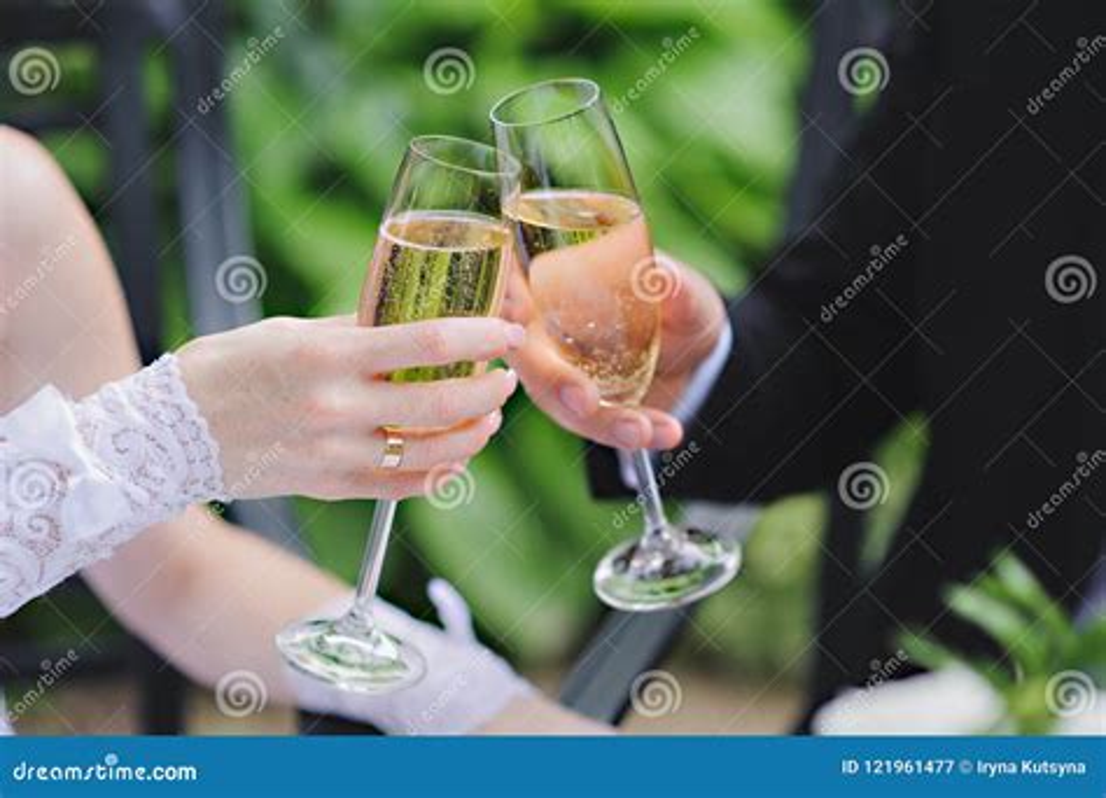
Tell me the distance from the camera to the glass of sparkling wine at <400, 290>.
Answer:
105.1 cm
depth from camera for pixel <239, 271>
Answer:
129.7 cm
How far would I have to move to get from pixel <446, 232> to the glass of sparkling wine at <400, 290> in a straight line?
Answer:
3.0 cm
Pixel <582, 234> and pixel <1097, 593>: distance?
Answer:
41.8 cm
